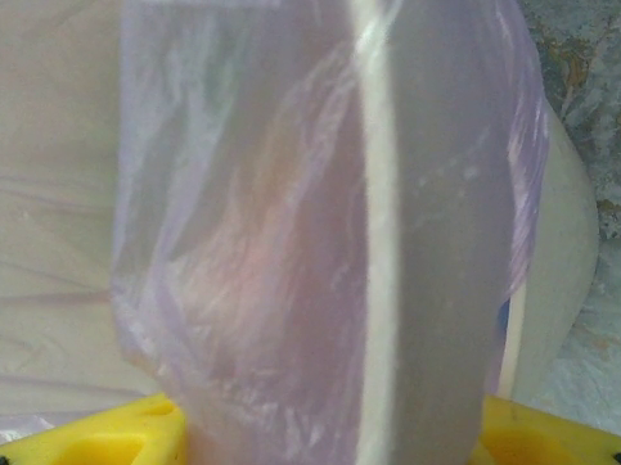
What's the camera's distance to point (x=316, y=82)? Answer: About 6.5 centimetres
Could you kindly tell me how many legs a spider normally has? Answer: A spider normally has eight legs.
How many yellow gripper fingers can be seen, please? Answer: Two yellow fingers
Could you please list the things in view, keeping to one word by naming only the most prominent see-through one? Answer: Bag
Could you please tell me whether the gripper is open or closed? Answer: The gripper is open, with its fingers spread apart.
